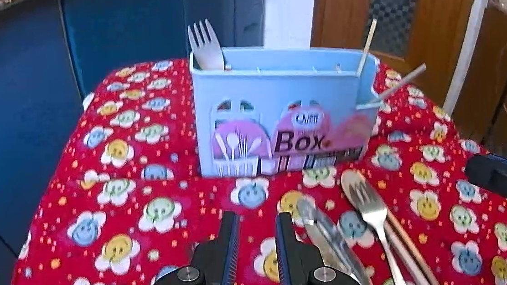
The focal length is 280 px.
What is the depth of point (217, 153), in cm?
26.0
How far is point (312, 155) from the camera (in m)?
0.283
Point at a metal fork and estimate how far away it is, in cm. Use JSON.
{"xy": [360, 194], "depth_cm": 24.9}
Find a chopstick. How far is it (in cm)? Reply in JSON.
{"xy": [396, 225], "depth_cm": 22.4}
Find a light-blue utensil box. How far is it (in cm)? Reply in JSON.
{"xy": [284, 109], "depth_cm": 24.2}
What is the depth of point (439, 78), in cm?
133.4
